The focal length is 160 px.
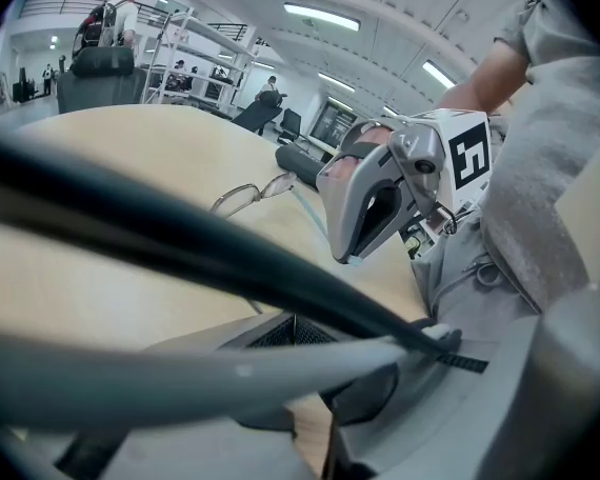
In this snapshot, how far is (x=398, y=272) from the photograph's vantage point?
28.5 cm

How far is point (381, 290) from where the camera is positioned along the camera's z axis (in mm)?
222

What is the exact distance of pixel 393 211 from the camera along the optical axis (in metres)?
0.153

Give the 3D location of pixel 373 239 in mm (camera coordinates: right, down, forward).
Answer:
(77, 0, 161)

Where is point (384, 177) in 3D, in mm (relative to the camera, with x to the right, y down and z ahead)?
(80, -58, 134)

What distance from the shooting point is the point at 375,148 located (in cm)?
12.1

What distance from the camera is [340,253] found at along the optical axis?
0.517 ft

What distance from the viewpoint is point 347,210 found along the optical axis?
0.137 metres

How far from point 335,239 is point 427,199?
0.385ft

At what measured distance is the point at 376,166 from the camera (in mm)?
127

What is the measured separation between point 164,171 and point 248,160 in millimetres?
179

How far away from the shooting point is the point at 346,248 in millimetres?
157

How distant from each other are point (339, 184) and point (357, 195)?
0.019 m

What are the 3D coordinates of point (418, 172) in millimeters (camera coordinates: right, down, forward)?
(110, -61, 121)

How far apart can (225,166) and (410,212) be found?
0.285 m

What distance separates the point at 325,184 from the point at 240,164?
0.672 ft

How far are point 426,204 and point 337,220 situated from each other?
113mm

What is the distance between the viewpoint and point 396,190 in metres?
0.145
